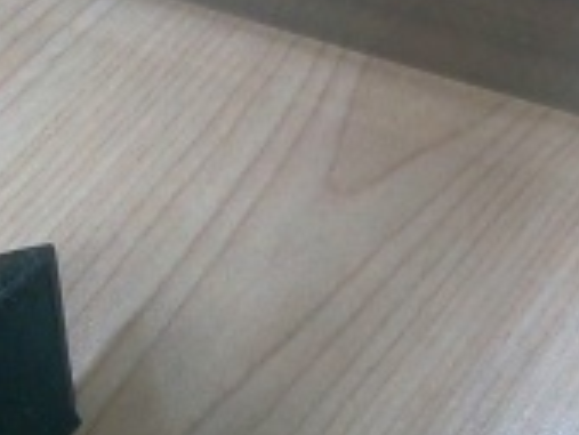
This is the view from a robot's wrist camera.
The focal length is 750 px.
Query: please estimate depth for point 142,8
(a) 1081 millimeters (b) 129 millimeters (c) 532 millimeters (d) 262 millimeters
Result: (b) 129 millimeters
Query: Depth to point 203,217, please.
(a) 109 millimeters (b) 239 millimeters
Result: (a) 109 millimeters
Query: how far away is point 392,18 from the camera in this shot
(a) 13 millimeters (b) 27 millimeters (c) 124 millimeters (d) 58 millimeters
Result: (c) 124 millimeters
